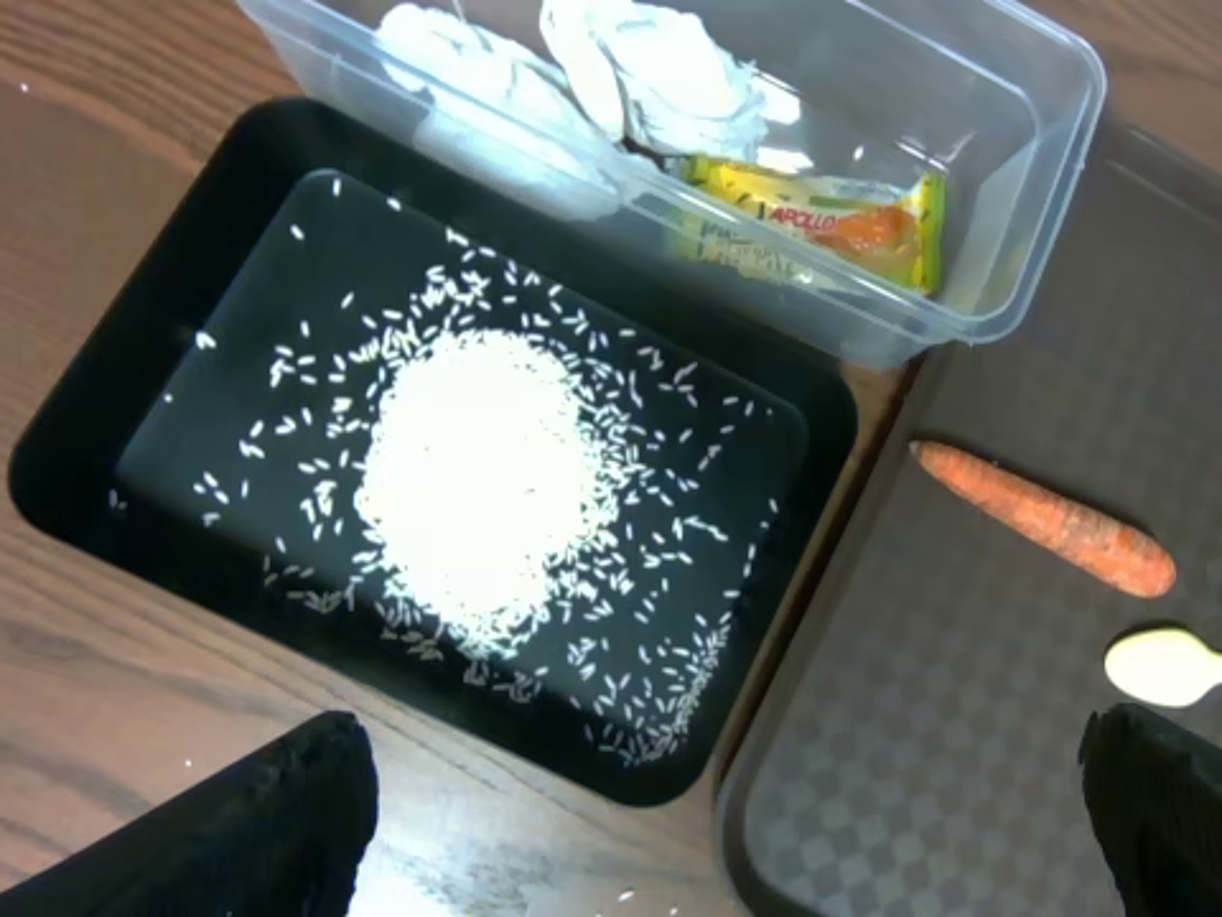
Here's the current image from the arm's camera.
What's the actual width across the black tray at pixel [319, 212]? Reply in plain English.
The real width of the black tray at pixel [319, 212] is roughly 27.8cm.

